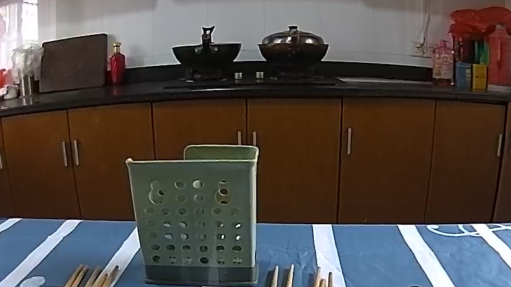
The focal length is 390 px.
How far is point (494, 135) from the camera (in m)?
1.623
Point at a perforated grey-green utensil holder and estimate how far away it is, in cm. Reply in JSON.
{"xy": [195, 204], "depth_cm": 39.5}
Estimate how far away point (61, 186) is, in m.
1.561
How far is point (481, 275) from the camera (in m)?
0.446
